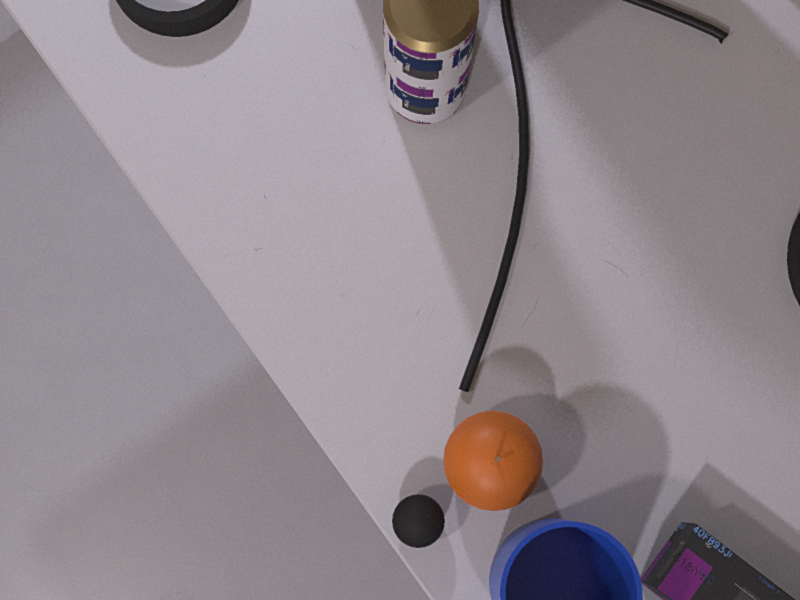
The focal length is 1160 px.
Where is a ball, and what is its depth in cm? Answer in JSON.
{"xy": [418, 521], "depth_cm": 69.0}
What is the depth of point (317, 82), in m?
0.768
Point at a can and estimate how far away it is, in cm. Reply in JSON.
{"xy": [428, 56], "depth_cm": 64.1}
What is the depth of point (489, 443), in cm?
67.6
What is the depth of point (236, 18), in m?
0.775
